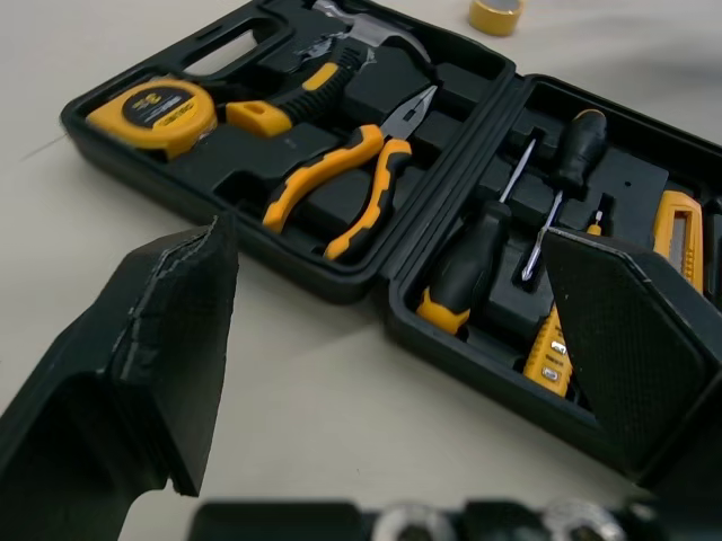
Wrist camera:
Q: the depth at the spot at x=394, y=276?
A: 8.0 inches
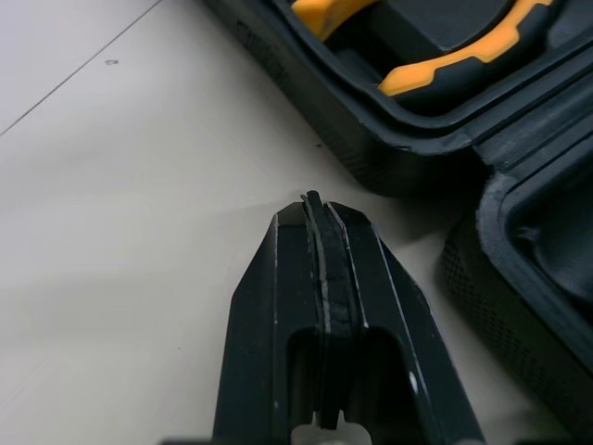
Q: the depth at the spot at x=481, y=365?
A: 3.4 inches
